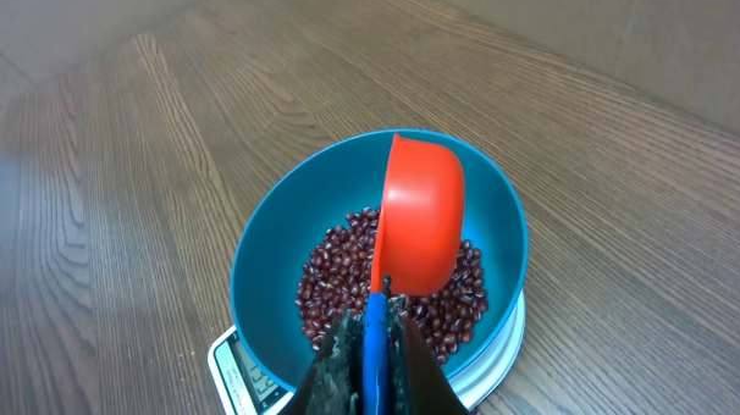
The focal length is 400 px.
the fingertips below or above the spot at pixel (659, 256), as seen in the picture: Below
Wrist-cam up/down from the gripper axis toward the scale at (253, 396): Down
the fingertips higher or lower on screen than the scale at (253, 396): Higher
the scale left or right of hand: Left
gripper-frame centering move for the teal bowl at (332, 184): Left: 40mm, then down: 42mm
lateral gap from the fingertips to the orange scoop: Right: 12mm
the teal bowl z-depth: 285mm
